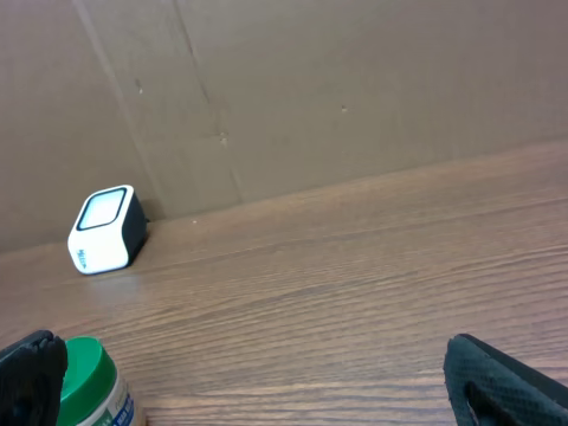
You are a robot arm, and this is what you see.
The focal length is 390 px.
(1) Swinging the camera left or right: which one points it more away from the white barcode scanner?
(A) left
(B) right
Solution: B
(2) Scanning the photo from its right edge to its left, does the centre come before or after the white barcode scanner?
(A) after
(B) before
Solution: B
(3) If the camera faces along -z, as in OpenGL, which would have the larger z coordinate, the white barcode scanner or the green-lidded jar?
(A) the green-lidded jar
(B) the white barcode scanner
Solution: A
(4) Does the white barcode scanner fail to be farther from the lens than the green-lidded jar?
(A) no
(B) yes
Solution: A
